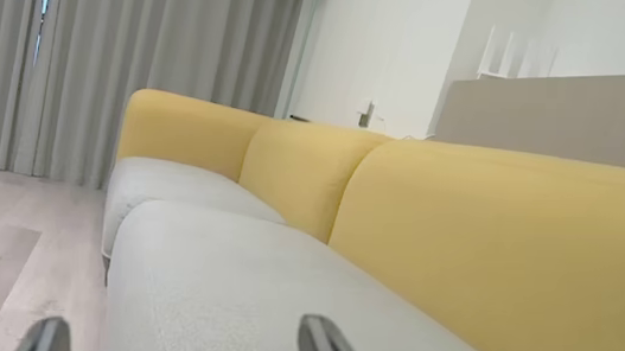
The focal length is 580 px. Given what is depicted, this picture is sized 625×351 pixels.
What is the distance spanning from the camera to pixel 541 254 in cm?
99.7

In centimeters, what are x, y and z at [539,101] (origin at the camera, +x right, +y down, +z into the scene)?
(54.0, -17.0, 163.2)

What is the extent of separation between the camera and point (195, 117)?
281.5 centimetres

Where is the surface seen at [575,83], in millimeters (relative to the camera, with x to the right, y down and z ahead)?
(583, -197, 1533)

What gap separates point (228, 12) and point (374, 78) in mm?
1457

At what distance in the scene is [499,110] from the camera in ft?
5.806

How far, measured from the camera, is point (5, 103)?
10.757ft

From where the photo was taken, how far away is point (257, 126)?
9.416 feet

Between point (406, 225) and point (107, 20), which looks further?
point (107, 20)

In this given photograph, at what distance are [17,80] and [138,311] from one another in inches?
118.63

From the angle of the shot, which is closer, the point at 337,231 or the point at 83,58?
the point at 337,231

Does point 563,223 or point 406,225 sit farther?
point 406,225

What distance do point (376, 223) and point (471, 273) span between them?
0.421m

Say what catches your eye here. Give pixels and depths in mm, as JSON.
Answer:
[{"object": "yellow backrest", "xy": [607, 311], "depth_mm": 849}]

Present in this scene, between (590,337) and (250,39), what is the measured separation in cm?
315.2

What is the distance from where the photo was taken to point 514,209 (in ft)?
3.592

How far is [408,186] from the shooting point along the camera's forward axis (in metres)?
1.451

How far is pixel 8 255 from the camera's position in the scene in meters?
1.765
